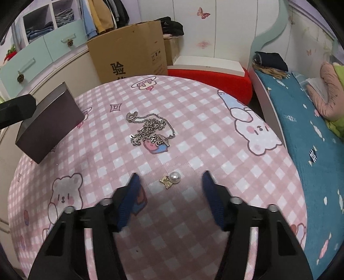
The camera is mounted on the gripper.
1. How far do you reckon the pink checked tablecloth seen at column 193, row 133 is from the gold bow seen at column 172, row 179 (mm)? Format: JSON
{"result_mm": 60}
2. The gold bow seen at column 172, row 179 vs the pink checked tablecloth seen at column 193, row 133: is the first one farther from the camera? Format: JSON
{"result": false}
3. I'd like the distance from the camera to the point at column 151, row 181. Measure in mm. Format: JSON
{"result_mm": 127}
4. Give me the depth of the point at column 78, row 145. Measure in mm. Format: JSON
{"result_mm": 168}
